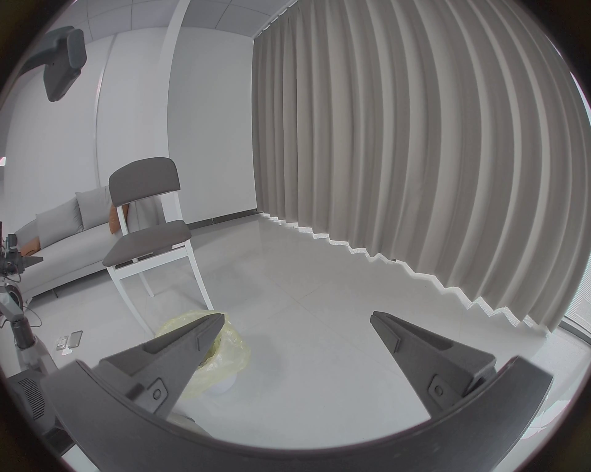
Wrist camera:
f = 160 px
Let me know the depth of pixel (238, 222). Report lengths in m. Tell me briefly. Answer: It's 2.12 m away.
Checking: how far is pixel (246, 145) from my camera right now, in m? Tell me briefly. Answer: 2.08 m, roughly.
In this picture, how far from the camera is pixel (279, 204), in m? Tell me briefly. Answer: Roughly 1.94 m.
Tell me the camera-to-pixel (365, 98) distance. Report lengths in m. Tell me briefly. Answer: 0.86 m from the camera.
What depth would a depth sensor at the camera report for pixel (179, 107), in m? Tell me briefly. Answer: Estimated at 1.34 m.
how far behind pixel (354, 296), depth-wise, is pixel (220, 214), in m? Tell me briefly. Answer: About 1.30 m further away.
